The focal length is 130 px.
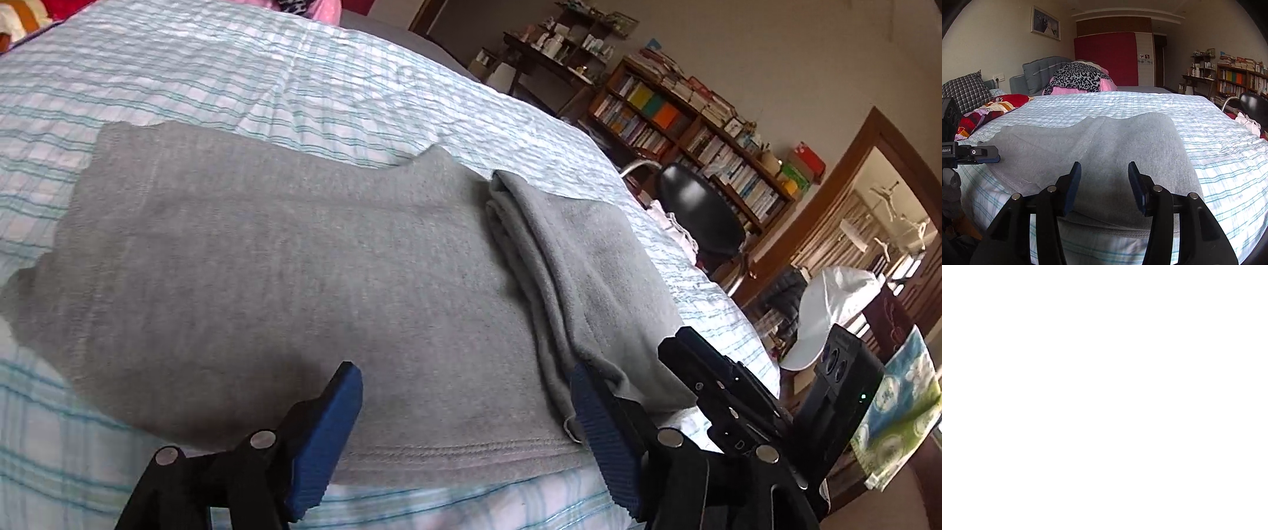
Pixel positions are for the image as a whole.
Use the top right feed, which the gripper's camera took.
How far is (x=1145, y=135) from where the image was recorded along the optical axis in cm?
21.7

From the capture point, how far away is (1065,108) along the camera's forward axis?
1.994 ft

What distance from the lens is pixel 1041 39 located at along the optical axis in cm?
153.8

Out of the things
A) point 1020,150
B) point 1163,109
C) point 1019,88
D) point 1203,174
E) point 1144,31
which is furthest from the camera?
point 1144,31

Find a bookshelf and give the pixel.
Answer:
(1241, 82)

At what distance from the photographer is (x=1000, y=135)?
0.307 meters

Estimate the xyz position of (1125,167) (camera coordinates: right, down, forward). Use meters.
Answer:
(0.032, 0.048, 0.173)

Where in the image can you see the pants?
[1105,143]

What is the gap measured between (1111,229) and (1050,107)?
2.236ft

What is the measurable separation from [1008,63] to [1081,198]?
1731 millimetres

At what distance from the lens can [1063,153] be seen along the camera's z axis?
227 mm

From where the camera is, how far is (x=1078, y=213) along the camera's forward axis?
0.120 metres

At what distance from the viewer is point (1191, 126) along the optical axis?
0.336 m

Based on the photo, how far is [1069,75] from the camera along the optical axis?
114.8 centimetres

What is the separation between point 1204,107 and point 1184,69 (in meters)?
3.565

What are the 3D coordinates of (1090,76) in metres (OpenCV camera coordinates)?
(-0.122, -0.548, 1.104)

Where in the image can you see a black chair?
(1253, 108)

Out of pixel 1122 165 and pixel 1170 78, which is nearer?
pixel 1122 165

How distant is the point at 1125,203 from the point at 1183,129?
0.306 meters
